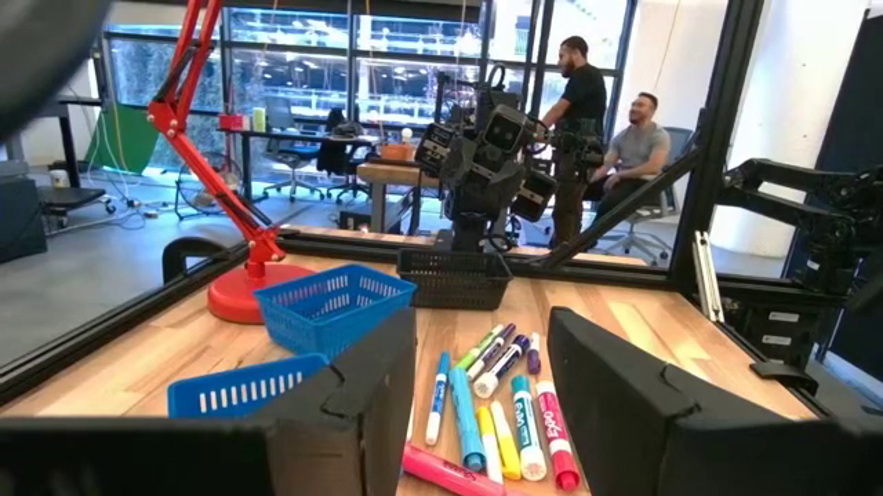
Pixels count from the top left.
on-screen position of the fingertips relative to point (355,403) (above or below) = above
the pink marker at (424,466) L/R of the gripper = left
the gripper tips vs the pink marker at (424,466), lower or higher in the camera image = higher
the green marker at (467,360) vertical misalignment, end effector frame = 21.2 cm down
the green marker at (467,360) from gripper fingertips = 37.4 cm
